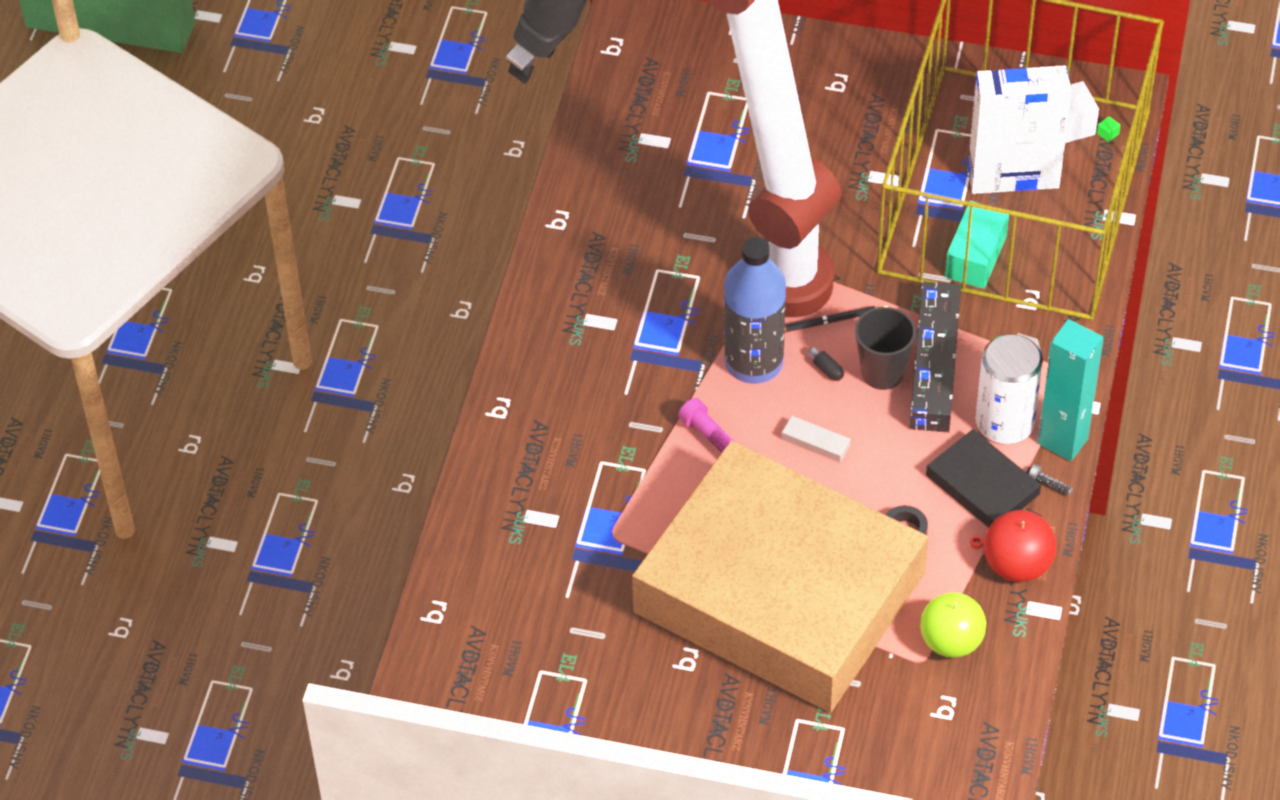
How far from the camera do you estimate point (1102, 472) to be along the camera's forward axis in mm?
4775

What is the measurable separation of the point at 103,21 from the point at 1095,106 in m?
1.968

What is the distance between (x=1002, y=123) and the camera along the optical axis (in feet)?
12.784

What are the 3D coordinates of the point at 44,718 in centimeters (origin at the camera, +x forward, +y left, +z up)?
(469.0, 82.0, -43.8)

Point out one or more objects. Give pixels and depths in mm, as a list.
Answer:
- plug [826, 364]: 3826 mm

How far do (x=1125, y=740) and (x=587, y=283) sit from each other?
117.7 cm

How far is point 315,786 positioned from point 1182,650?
120.9 cm

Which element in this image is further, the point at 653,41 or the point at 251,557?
the point at 251,557

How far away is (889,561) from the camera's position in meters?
3.603

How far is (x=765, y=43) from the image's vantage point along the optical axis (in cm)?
359.1

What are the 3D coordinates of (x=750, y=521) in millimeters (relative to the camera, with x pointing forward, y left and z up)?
(3637, -118, -130)

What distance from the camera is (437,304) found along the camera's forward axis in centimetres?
510.3

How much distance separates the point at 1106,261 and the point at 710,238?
1.502 feet

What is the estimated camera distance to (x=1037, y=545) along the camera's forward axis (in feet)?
11.894

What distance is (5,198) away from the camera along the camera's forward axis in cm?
464.2

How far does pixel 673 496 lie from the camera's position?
12.289 feet

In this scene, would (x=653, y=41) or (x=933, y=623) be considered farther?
(x=653, y=41)

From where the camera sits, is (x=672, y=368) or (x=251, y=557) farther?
(x=251, y=557)
